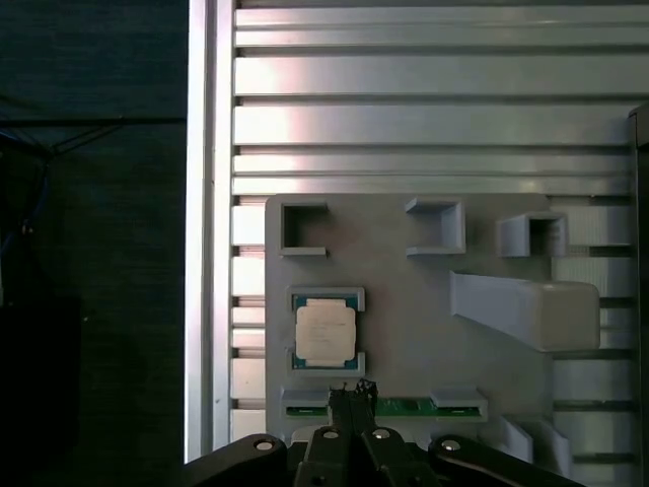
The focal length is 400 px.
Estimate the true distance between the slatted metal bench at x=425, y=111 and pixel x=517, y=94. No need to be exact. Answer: 7 cm
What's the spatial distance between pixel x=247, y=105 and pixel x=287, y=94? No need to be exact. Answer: 3 cm
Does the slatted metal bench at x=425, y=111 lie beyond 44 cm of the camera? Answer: no
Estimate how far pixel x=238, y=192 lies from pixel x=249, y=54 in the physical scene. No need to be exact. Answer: 11 cm
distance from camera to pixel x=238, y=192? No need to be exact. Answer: 32 cm
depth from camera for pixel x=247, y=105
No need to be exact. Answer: 32 cm
